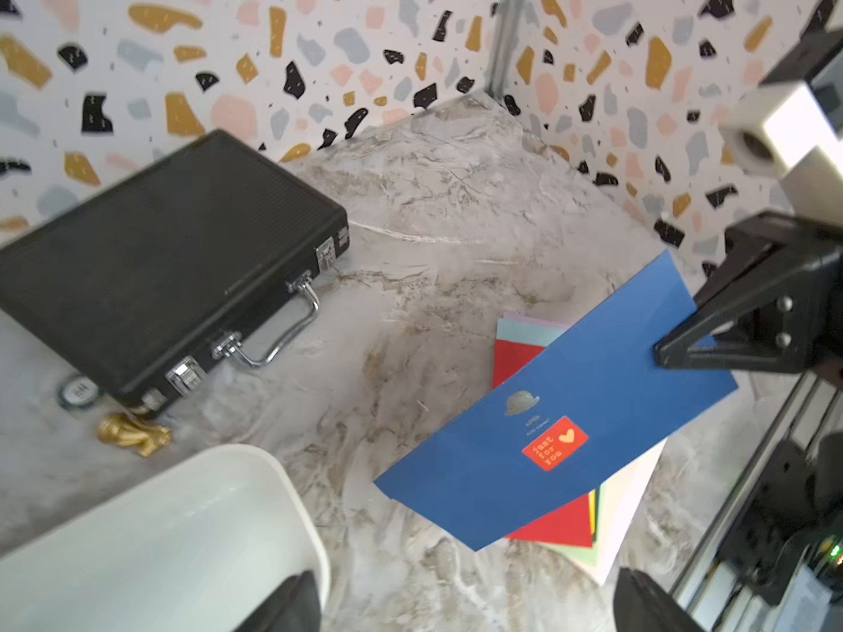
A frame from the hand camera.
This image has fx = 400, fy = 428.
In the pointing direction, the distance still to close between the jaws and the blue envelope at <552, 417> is 5.4 in.
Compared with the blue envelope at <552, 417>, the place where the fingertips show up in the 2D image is lower.
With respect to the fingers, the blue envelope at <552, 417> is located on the right.
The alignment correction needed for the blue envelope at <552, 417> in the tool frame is 2.0 in right and 1.8 in down.
